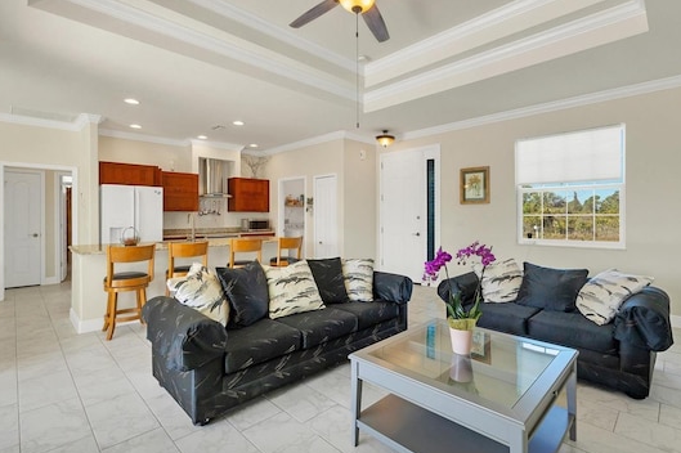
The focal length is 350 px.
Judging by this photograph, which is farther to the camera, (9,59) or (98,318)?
(98,318)

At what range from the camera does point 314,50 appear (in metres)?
3.77

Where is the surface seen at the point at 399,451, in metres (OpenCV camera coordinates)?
(0.29, 1.08, 1.75)

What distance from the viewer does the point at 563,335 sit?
2.62 meters

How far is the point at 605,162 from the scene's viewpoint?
409 cm

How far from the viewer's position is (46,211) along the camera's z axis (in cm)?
678

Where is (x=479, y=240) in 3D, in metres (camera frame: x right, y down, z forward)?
(2.11, 0.19, 5.25)

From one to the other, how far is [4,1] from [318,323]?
3153 mm

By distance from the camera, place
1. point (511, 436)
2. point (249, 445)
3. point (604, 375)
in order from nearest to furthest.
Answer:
point (511, 436)
point (249, 445)
point (604, 375)

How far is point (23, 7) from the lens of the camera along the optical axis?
2.56 meters

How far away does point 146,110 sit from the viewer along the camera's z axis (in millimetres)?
4967

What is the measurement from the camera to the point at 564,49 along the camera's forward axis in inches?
119

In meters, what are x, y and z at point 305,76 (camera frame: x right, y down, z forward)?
(-0.39, -1.74, 4.05)

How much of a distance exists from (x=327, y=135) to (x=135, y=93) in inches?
119

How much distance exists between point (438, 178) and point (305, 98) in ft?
8.49

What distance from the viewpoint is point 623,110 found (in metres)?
3.89

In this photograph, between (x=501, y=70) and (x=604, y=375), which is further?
(x=501, y=70)

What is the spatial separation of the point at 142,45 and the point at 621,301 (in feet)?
14.2

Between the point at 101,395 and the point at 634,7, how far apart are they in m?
4.97

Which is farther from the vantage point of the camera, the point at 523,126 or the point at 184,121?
the point at 184,121

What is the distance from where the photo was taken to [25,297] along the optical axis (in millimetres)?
5674

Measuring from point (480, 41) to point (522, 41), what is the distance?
1.23ft

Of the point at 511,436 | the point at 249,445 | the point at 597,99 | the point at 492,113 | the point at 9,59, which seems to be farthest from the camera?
the point at 492,113
